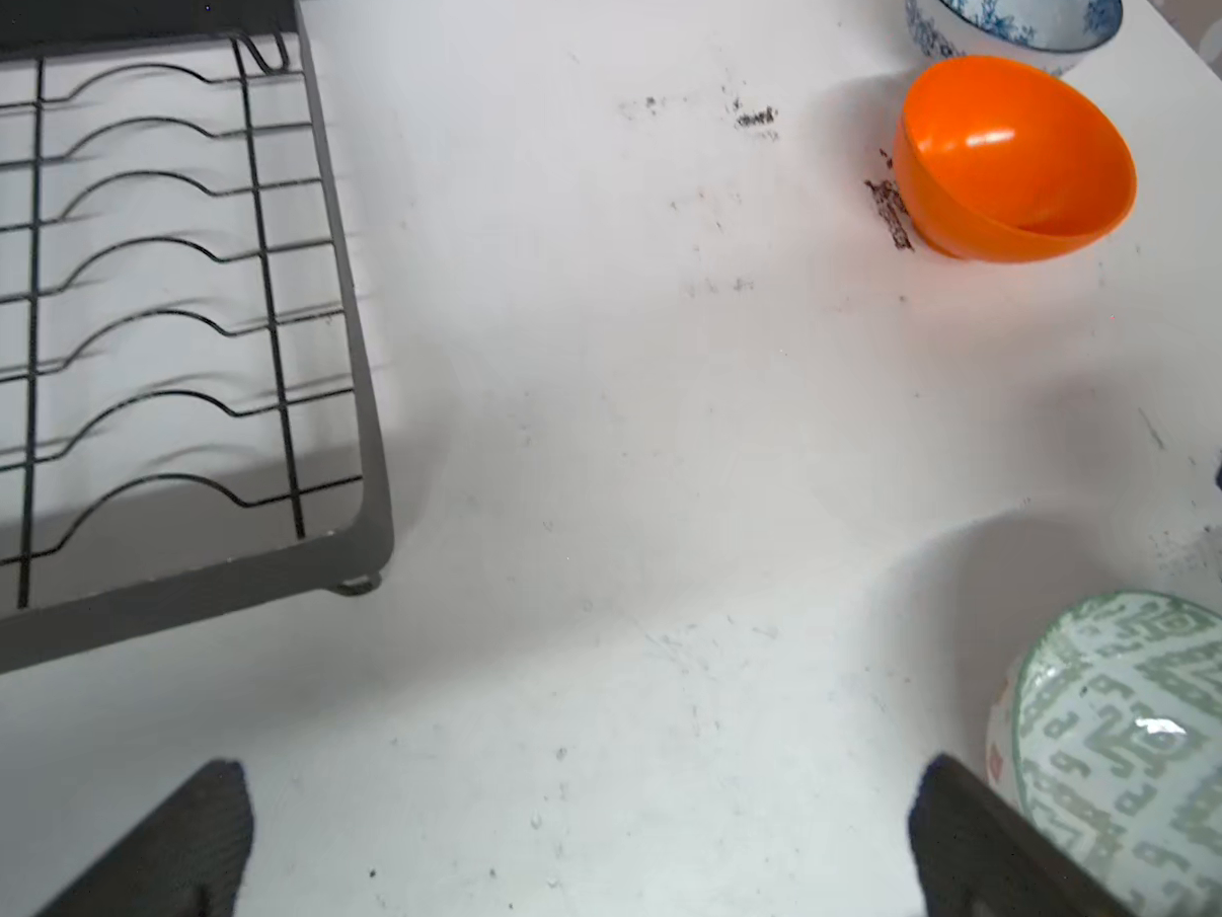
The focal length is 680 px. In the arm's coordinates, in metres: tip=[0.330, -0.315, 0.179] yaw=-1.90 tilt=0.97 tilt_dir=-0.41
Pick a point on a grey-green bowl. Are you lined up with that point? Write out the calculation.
Grey-green bowl: at (1208, 814)
Where the gripper would land, going straight down: (518, 792)
Error right in the image ≈ 0.241 m
Error up in the image ≈ -0.006 m
Image right, in the arm's axes = (cos(yaw), sin(yaw)) = (cos(-1.90), sin(-1.90)) = (-0.323, -0.946)
Image up, in the arm's axes = (-sin(yaw), cos(yaw)) = (0.946, -0.323)
Move = error right * image right + error up * image up = 0.241 * (-0.323, -0.946) + (-0.006) * (0.946, -0.323) = (-0.084, -0.226) m
Target = tip + move = (0.330, -0.315) + (-0.084, -0.226) = (0.246, -0.541) m
Distance to move = sqrt((-0.084)^2 + (-0.226)^2) = 0.241 m
Lined up (within 0.02 m)? 0.241 >= 0.02, so no
